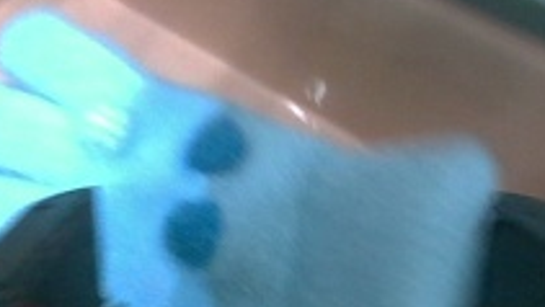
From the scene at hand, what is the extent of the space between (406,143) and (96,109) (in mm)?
98

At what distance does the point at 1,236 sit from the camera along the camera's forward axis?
0.078 meters

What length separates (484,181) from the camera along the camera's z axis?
9.4 centimetres

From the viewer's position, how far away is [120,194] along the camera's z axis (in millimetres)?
121

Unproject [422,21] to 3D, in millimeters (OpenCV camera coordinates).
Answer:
(34, -30, 136)

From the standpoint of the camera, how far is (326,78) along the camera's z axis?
0.183m

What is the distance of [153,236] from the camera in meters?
0.115

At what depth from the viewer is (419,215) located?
0.100 metres

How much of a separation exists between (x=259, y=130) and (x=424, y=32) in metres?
0.047

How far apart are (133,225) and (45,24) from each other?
2.17 inches

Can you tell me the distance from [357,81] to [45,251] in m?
0.118

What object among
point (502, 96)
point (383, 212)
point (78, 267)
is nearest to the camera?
point (78, 267)

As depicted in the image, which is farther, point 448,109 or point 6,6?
point 6,6

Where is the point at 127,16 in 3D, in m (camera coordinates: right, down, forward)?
(-0.060, -0.056, 0.233)

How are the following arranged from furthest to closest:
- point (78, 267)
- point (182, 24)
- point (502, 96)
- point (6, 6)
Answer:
point (6, 6) > point (182, 24) > point (502, 96) > point (78, 267)

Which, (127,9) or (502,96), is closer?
(502,96)

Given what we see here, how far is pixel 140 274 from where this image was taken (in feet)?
0.365

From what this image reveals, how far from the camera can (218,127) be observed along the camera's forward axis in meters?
0.124

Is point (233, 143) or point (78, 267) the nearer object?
point (78, 267)

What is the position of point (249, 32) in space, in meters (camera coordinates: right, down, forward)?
(-0.008, -0.040, 0.192)

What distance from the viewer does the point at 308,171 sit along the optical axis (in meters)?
0.119

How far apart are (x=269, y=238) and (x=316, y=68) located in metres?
0.082

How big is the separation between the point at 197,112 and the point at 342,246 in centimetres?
4.4
